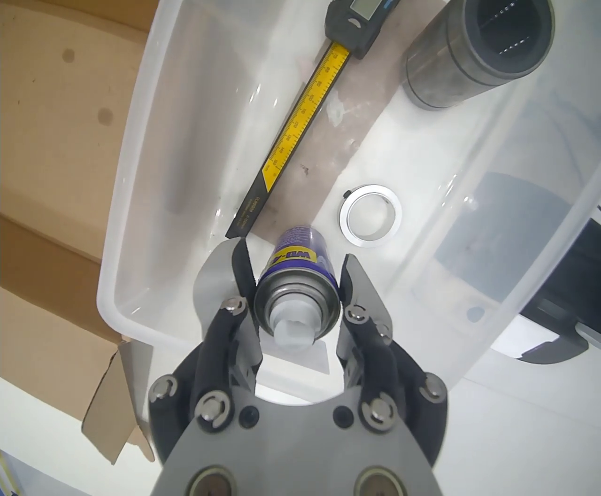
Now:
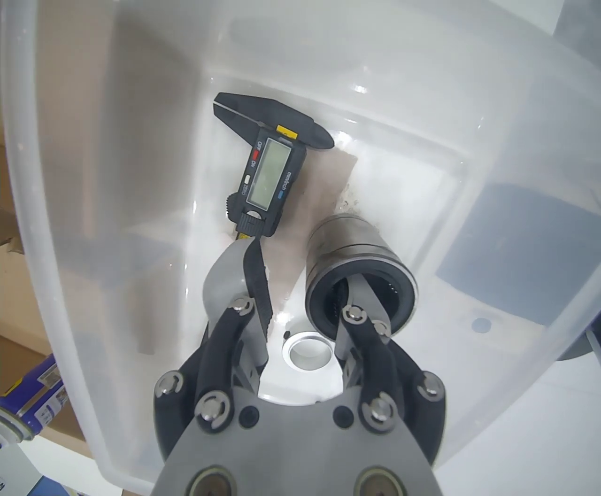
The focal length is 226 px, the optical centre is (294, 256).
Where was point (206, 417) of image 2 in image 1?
on the gripper
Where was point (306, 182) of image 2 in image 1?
[402, 18]
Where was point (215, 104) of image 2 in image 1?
out of view
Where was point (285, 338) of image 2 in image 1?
[346, 197]
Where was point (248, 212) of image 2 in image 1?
[350, 19]
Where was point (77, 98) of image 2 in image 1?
out of view
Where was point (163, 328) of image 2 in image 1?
[213, 158]
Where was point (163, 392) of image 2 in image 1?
on the gripper
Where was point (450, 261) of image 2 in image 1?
[518, 131]
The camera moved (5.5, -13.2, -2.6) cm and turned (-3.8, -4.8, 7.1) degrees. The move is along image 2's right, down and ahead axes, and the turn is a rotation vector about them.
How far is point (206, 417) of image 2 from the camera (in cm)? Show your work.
In image 1: it moves with the camera, so can't triangulate
Depth by eye ≈ 5.7 cm
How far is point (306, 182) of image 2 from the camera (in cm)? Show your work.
In image 1: (402, 18)
Lens distortion: too large to triangulate
Depth by eye ≈ 15.0 cm
